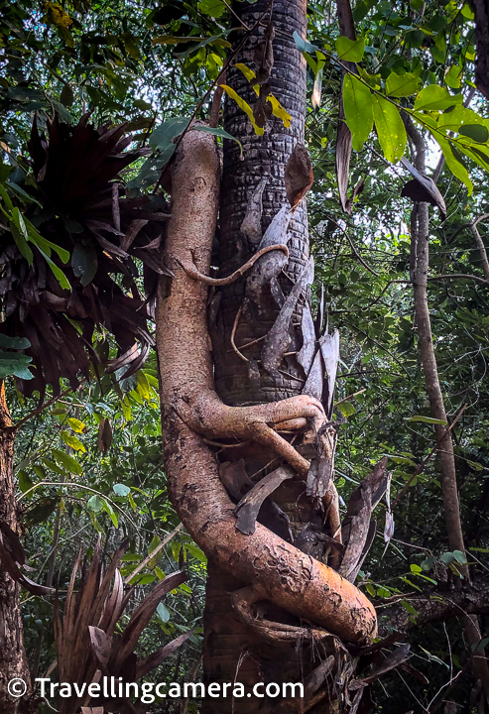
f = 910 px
[INFO] the broad green leaf at (x=357, y=110) width (real): 0.06 m
[INFO] camera depth of the gnarled root: 2.46 m
[INFO] required jaw opening for the dead hanging leaf at (x=343, y=159): 0.04 m
[INFO] the broad green leaf at (x=357, y=110) length estimate: 0.17 m
[INFO] the dried brown leaf at (x=298, y=175)_width: 0.08 m
[INFO] object length the dried brown leaf at (x=298, y=175): 0.19 m
